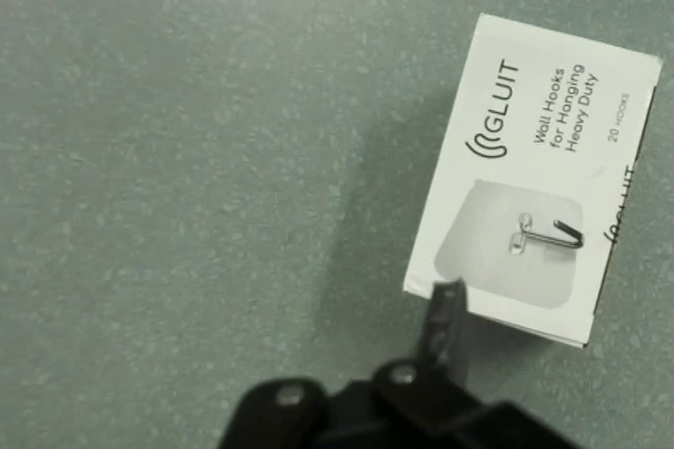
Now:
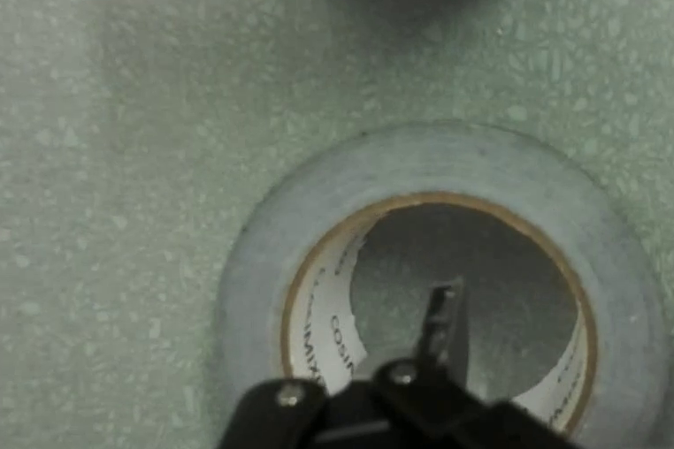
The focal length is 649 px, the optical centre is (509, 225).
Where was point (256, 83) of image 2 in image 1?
[397, 351]
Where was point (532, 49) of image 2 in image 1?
[550, 381]
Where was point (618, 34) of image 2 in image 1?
[597, 388]
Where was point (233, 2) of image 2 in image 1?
[401, 306]
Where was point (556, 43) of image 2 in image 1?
[564, 382]
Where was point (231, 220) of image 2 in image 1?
hidden
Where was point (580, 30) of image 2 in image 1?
[578, 380]
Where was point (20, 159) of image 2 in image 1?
[249, 349]
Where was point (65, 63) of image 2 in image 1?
[297, 306]
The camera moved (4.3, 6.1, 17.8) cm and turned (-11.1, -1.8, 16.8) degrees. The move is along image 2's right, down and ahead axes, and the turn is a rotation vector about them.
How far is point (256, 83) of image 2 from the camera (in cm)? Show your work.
Same point in image 1: (397, 351)
Lens distortion: small
Without the rotation = (397, 351) rotated by (11.1, 1.8, -16.8) degrees = (442, 248)
Disparity in x = 442 - 256 = 186 px
Pixels from centre = 442 - 509 = -67 px
Depth = (focal length · move right - pixels from centre · move ahead) / disparity = (649 · 4.3 - (-67) · 17.8) / 186 = (2790.7 - (-1192.6)) / 186 = 3983.3 / 186 = 21.4 cm
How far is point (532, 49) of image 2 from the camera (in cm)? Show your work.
Same point in image 1: (550, 381)
Lens distortion: small
Without the rotation = (550, 381) rotated by (11.1, 1.8, -16.8) degrees = (593, 234)
Disparity in y = 234 - 49 = 185 px
Pixels from centre = 234 - 225 = 9 px
Depth = (focal length · move down - pixels from centre · move ahead) / disparity = (649 · 6.1 - 9 · 17.8) / 185 = (3958.9 - 160.2) / 185 = 3798.7 / 185 = 20.5 cm
